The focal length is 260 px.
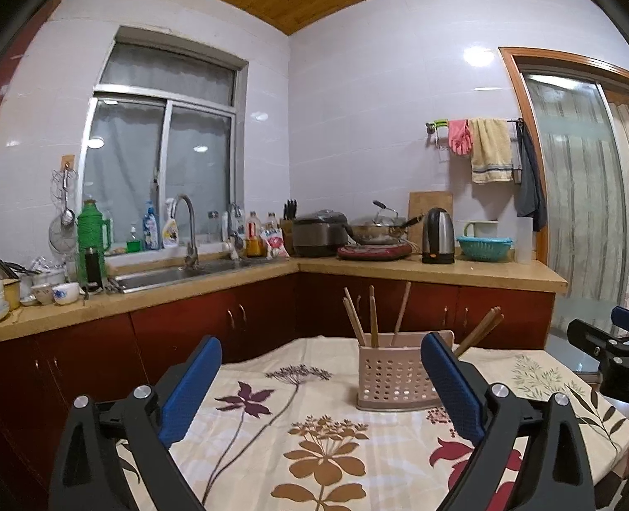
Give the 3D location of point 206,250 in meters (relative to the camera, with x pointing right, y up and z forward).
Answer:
(-0.638, 0.036, 1.405)

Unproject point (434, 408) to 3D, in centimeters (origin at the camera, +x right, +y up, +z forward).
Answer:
(23.6, -29.9, 39.2)

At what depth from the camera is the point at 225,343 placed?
0.88m

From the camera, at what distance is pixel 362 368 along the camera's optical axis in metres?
0.41

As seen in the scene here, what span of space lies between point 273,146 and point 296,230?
86.1cm

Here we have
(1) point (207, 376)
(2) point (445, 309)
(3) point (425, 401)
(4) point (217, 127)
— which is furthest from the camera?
(4) point (217, 127)

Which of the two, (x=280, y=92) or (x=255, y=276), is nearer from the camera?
(x=255, y=276)

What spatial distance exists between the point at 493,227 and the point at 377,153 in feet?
2.78

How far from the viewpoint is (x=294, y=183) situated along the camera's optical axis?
1.93 metres

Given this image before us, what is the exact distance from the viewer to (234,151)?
1646 millimetres

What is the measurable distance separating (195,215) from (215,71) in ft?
3.98

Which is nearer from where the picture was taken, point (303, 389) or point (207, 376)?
point (207, 376)

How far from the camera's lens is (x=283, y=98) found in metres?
1.85

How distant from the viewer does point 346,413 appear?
16.45 inches

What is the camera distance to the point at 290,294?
1181mm

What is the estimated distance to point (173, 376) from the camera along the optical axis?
7.7 centimetres

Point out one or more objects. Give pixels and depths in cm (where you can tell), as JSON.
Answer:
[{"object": "pink perforated utensil holder", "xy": [395, 377], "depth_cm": 40.0}, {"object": "sink", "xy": [161, 276]}, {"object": "floral tablecloth", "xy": [318, 444], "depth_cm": 34.0}]

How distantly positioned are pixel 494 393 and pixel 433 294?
84.9 centimetres
